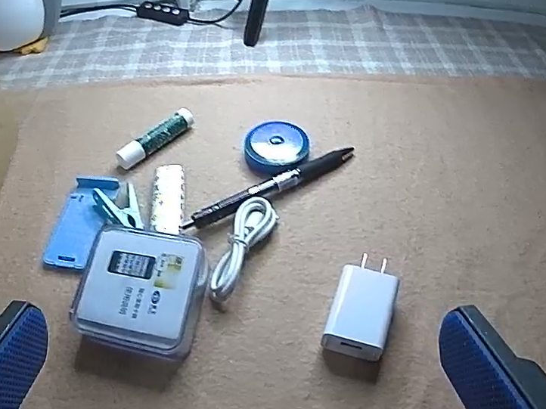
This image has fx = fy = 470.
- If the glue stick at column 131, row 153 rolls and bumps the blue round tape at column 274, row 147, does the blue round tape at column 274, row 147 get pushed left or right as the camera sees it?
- Right.
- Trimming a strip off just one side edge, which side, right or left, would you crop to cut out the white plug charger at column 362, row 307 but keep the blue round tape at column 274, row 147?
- Right.
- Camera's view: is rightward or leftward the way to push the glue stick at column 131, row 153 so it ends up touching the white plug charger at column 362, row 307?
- Rightward.
